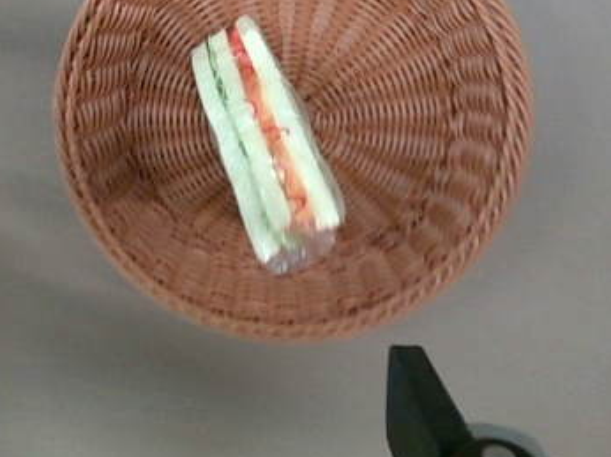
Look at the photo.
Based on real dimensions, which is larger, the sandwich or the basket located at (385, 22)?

the basket

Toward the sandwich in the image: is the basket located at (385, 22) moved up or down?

down

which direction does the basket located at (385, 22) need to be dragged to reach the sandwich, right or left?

left

